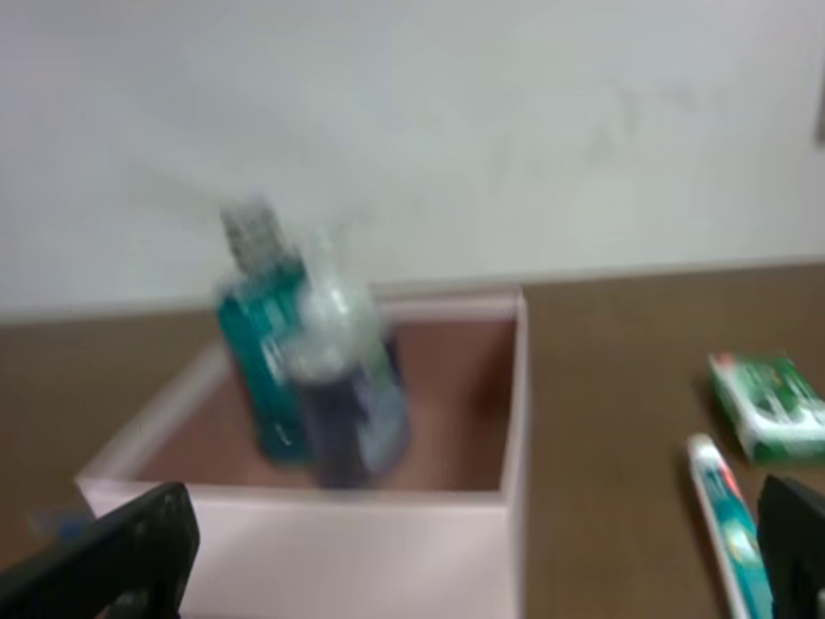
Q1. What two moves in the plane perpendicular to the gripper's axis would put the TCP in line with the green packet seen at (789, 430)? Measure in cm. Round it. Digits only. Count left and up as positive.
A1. (-20, -13)

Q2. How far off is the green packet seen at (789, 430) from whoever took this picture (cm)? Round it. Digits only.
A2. 33

